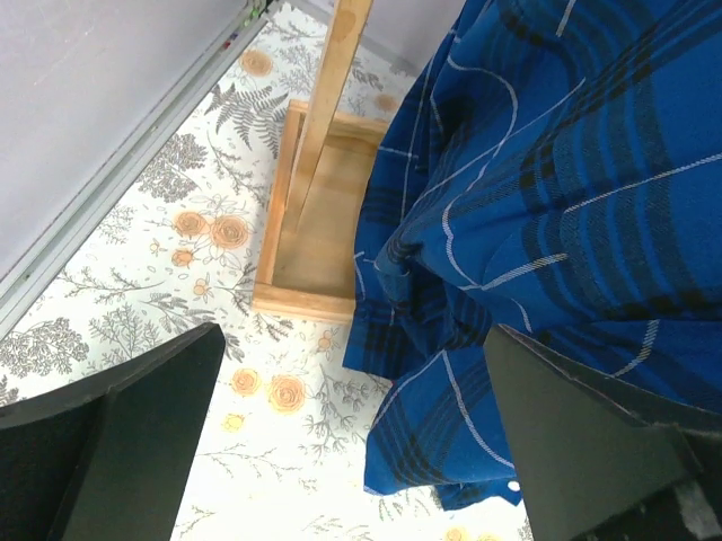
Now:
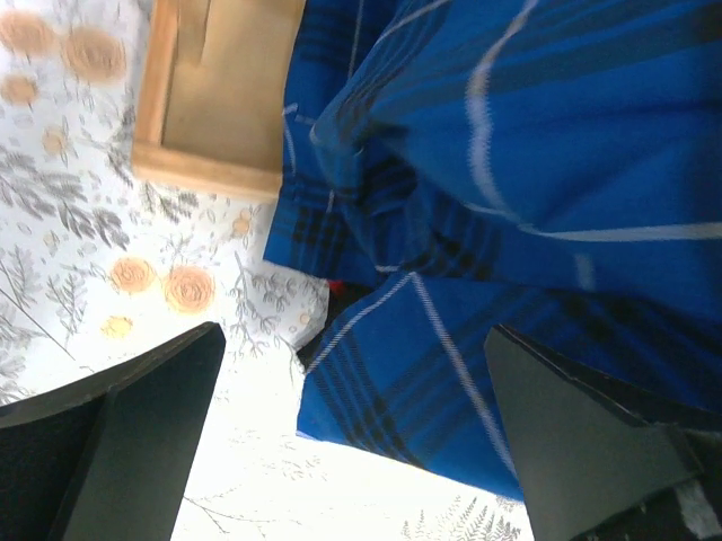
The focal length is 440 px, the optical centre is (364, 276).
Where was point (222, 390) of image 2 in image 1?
[310, 479]
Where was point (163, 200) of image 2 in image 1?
[268, 325]
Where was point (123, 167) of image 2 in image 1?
[242, 303]
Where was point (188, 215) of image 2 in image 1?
[286, 335]
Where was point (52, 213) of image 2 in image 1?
hidden
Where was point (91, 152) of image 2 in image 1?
[223, 294]
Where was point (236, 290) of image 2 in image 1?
[321, 393]
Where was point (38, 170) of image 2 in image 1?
[189, 308]
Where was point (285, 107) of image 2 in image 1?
[356, 253]
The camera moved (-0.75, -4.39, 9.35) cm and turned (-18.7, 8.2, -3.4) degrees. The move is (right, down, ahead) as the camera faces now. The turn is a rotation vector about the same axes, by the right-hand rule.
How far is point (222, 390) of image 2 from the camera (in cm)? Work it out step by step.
Same point in image 1: (310, 479)
Lens distortion: small
With the camera's turn undone = (310, 479) rotated by (18.7, -8.2, 3.4) degrees = (244, 321)
Parallax in y = 321 − 390 = -69 px
Pixels from centre = 321 − 276 = 45 px
Depth = (focal length × move down − pixels from centre × move ahead) ÷ parallax = (440 × (-4.39) − 45 × 9.35) ÷ (-69) = (-1931.6 − 420.75) ÷ (-69) = -2352.35 ÷ (-69) = 34.1 cm
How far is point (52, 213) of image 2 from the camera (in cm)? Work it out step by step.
Same point in image 1: hidden, so can't triangulate
Depth by eye ≈ 30.1 cm
